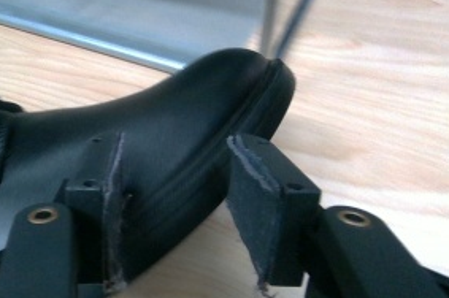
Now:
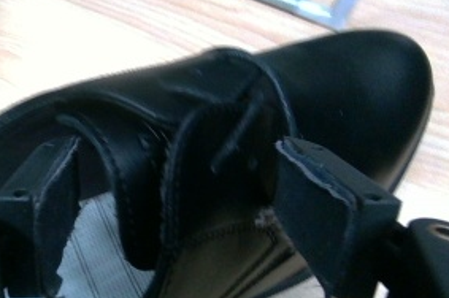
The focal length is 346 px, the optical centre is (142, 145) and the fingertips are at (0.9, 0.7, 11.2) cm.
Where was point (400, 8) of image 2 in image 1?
[333, 65]
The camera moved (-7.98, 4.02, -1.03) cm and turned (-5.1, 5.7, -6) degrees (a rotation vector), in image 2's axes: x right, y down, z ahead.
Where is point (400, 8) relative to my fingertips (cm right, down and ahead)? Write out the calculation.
Same point in image 1: (333, 65)
Lens distortion: small
Without the rotation = (333, 65) rotated by (5.1, -5.7, 6) degrees = (302, 55)
Parallax in x = 302 - 400 = -98 px
Pixels from centre = 302 - 142 = 160 px
Depth = (focal length * move right - pixels from centre * move ahead) / parallax = (346 * (-7.98) - 160 * (-1.03)) / (-98) = (-2761.08 - (-164.8)) / (-98) = -2596.28 / (-98) = 26.5 cm
Right of the camera: about 20.0 cm
Down from the camera: about -10.6 cm
Offset = (right, down, depth) - fingertips = (20.0, -10.6, 26.5) - (0.9, 0.7, 11.2) = (19.1, -11.3, 15.3) cm
Between the fingers? no
